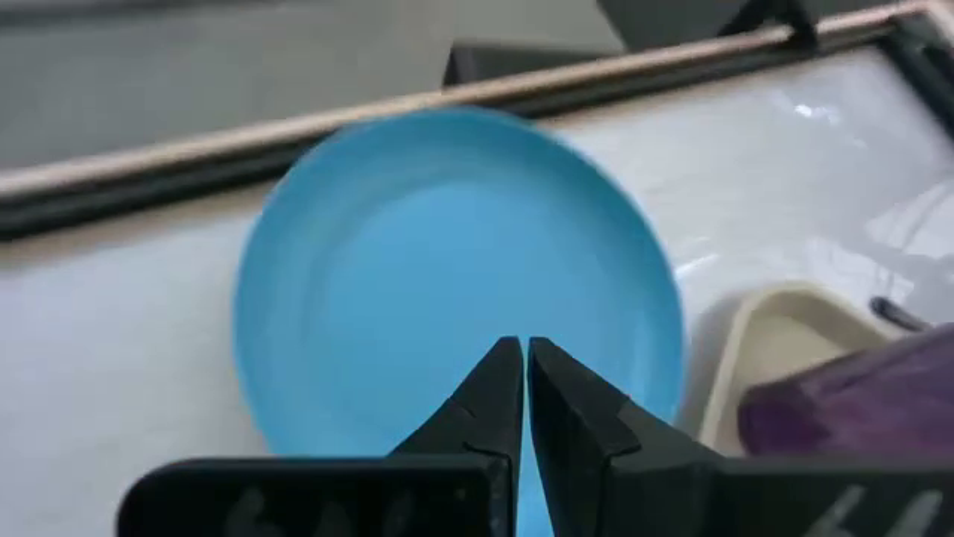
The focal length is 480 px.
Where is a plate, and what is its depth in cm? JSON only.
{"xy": [446, 255], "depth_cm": 30.6}
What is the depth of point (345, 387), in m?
0.266
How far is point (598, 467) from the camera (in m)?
0.061
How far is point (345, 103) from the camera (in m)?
1.291
